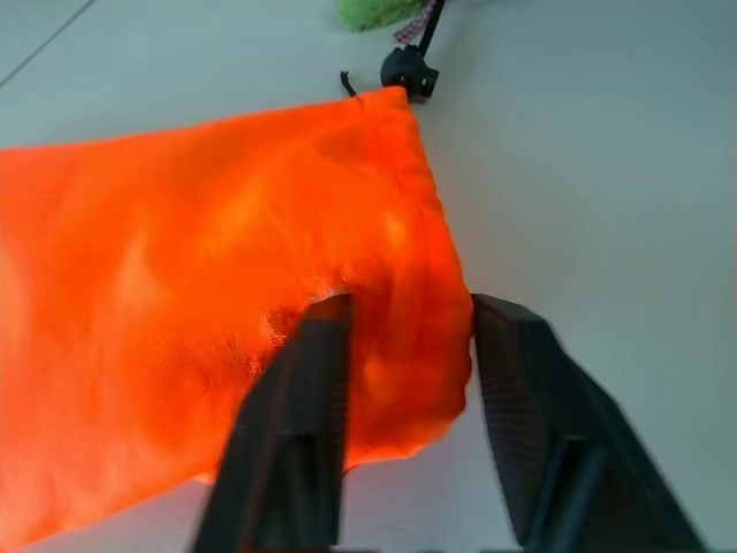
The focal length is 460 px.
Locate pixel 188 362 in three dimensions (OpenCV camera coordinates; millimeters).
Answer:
(-42, 20, 106)

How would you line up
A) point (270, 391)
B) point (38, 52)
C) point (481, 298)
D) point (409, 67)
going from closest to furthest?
point (270, 391)
point (481, 298)
point (409, 67)
point (38, 52)

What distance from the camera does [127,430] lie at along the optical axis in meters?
0.107

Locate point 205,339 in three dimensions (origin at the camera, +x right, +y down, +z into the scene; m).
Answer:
(-0.038, 0.014, 0.107)

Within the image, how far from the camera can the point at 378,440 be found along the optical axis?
96mm

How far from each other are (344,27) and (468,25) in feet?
0.181

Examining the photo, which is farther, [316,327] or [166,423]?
[166,423]

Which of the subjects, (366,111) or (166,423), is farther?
(366,111)

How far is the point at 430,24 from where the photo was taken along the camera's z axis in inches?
7.28

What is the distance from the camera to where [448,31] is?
0.193m

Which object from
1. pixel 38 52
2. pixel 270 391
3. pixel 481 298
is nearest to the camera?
pixel 270 391

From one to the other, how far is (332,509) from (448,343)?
0.042 meters

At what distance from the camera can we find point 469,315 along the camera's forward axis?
10.1 cm

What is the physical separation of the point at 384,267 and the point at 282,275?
0.025 m

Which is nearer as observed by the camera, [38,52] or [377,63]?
[377,63]

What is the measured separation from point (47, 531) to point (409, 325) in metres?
0.100

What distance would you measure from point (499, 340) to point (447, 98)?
0.380 feet

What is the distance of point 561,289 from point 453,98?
3.55 inches

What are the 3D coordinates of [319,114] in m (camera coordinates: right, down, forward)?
(-0.017, -0.059, 0.164)

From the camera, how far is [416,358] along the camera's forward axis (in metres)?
0.098

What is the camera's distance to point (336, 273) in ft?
0.343

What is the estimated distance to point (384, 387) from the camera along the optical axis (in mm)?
97

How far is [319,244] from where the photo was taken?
0.110 meters
